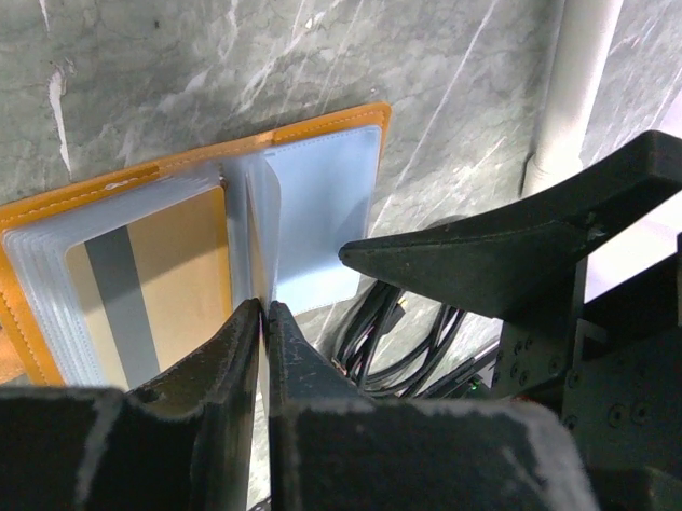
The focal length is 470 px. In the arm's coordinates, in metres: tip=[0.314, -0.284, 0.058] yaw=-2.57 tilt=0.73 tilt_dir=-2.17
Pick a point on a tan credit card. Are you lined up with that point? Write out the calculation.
Tan credit card: pixel (151, 285)
Spot straight below the gripper: (214, 265)
Gap right in the picture ~ -0.024 m
Gap up in the picture ~ 0.003 m
Picture right, in the arm's axes = (cos(yaw), sin(yaw)) = (cos(-2.57), sin(-2.57)) = (-0.841, -0.541)
Picture up, in the arm's axes = (-sin(yaw), cos(yaw)) = (0.541, -0.841)
Move = gap right * picture right + gap up * picture up = -0.024 * (-0.841, -0.541) + 0.003 * (0.541, -0.841) = (0.022, 0.010) m
Goal = tip + move = (0.314, -0.284) + (0.022, 0.010) = (0.336, -0.274) m
Distance to move = sqrt(0.022**2 + 0.010**2) = 0.024 m
Lined up (within 0.02 m)? 0.024 >= 0.02, so no
